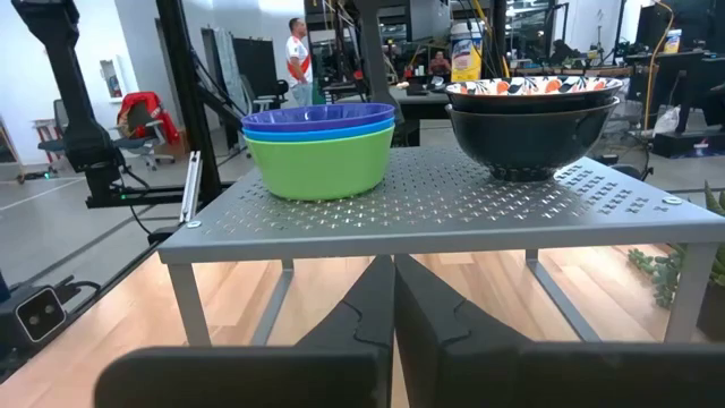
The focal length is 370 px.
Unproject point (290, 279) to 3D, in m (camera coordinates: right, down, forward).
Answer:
(-0.090, 0.092, 0.464)

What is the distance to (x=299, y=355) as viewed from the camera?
0.034 m

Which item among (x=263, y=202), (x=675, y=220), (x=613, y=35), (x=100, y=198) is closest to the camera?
(x=675, y=220)

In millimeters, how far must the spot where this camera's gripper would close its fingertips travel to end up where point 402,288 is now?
26

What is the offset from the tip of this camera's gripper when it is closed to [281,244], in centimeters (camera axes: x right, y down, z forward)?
(-5.6, 0.3, 10.0)

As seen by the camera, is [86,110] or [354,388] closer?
[354,388]

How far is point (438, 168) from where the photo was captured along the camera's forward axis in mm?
327

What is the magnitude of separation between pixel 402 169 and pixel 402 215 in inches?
4.39

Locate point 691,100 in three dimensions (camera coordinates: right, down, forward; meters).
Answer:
(3.217, -1.033, 3.545)

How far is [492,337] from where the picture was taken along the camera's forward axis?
6.0 cm

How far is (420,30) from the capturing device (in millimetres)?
1136

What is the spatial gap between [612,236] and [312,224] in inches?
6.69

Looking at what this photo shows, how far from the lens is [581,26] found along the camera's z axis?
13.276 ft

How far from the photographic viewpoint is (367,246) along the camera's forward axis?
0.678 ft

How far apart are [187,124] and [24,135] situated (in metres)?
4.918

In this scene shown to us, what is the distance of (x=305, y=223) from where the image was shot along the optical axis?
230 millimetres

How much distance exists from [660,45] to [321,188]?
4774mm

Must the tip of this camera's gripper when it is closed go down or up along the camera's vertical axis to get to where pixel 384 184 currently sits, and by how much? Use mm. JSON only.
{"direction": "up", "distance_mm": 36}

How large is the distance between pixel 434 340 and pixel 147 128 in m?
5.402

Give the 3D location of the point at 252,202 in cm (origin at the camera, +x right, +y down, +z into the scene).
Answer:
(-8.3, -0.3, 27.7)

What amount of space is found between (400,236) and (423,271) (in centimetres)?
11.5

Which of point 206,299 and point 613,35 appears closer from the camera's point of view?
point 206,299

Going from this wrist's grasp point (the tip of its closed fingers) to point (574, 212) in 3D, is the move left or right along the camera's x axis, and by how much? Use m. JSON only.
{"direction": "right", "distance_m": 0.116}

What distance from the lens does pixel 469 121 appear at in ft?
0.828

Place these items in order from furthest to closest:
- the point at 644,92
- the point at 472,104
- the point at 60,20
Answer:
the point at 644,92 → the point at 60,20 → the point at 472,104

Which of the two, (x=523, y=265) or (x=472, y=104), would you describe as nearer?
(x=472, y=104)

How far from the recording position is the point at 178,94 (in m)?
0.705
